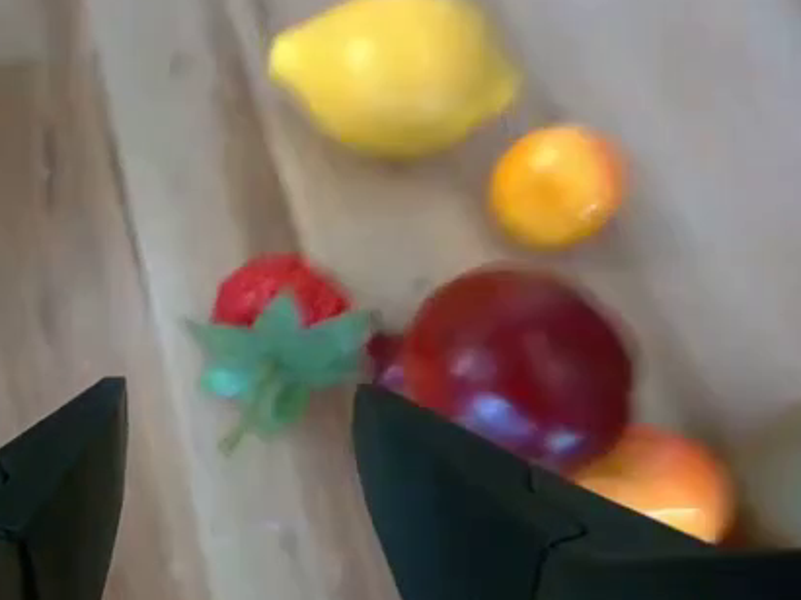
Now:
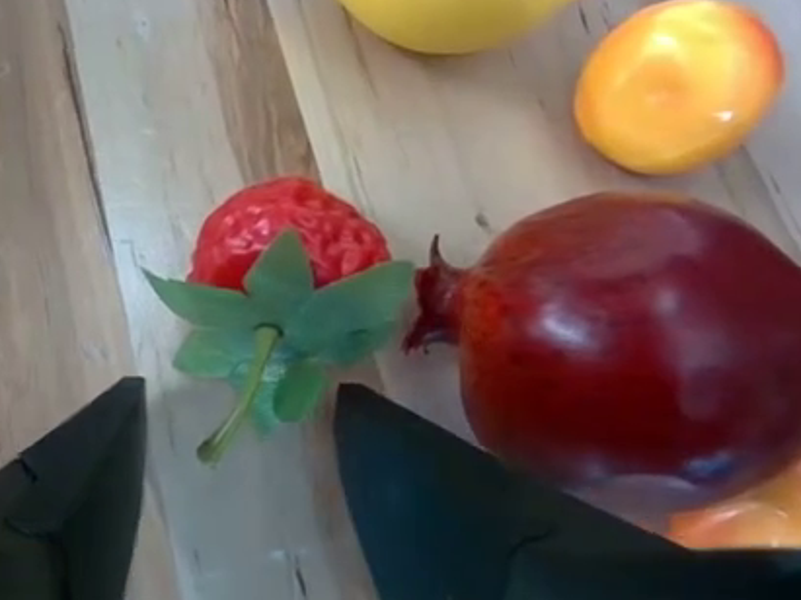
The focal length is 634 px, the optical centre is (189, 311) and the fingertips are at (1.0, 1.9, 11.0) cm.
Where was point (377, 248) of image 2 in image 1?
[344, 302]
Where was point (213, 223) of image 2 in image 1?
[232, 284]
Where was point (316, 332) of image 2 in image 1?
[303, 360]
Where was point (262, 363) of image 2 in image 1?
[264, 382]
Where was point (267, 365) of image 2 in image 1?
[268, 384]
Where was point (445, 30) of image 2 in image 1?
[392, 147]
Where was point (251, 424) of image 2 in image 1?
[257, 427]
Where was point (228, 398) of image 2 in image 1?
[240, 407]
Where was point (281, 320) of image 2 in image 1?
[278, 352]
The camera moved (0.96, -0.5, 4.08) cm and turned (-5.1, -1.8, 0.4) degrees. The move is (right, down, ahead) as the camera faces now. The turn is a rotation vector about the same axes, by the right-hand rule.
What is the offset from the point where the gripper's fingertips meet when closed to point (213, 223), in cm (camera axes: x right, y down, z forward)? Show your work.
Same point in image 1: (232, 284)
Lens distortion: small
Without the rotation = (232, 284) rotated by (5.1, 1.8, -0.4) degrees = (252, 227)
Disparity in x = 252 - 213 = 39 px
Pixels from centre = 252 - 189 = 63 px
Depth = (focal length * move right - pixels from centre * move ahead) / disparity = (634 * 0.96 - 63 * 4.08) / 39 = (608.64 - 257.04) / 39 = 351.6 / 39 = 9.0 cm
Right of the camera = (x - centre x) * depth / focal length = (213 - 189) * 9.0 / 634 = 0.3 cm
Down from the camera = (y - centre y) * depth / focal length = (223 - 311) * 9.0 / 634 = -1.2 cm
Offset = (right, down, depth) - fingertips = (0.3, -1.2, 9.0) - (1.0, 1.9, 11.0) = (-0.7, -3.1, -2.0) cm
If I closed now, would that point be between the fingertips? no
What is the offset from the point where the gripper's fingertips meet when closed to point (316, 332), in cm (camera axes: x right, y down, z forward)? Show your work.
Same point in image 1: (303, 360)
Lens distortion: small
Without the rotation = (303, 360) rotated by (5.1, 1.8, -0.4) degrees = (323, 303)
Disparity in y = 303 - 332 = -29 px
Pixels from centre = 303 - 311 = -8 px
Depth = (focal length * move down - pixels from centre * move ahead) / disparity = (634 * (-0.5) - (-8) * 4.08) / (-29) = (-317 - (-32.64)) / (-29) = -284.36 / (-29) = 9.8 cm
Right of the camera = (x - centre x) * depth / focal length = (316 - 189) * 9.8 / 634 = 2.0 cm
Down from the camera = (y - centre y) * depth / focal length = (332 - 311) * 9.8 / 634 = 0.3 cm
Offset = (right, down, depth) - fingertips = (2.0, 0.3, 9.8) - (1.0, 1.9, 11.0) = (1.0, -1.6, -1.2) cm
If I closed now, would that point be between the fingertips? no
